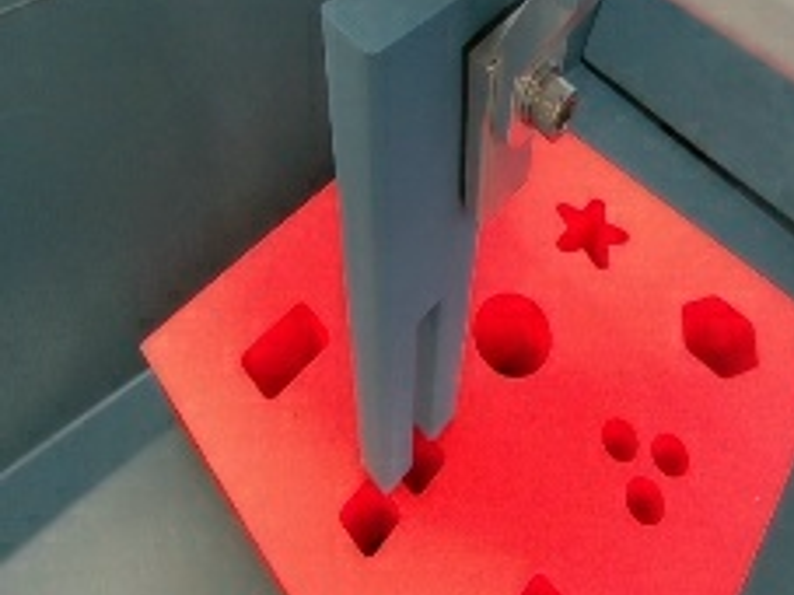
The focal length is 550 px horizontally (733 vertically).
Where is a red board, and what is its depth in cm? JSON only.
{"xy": [638, 404], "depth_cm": 23.1}
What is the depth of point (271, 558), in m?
0.20
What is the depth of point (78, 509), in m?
0.25
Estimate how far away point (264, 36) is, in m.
0.28
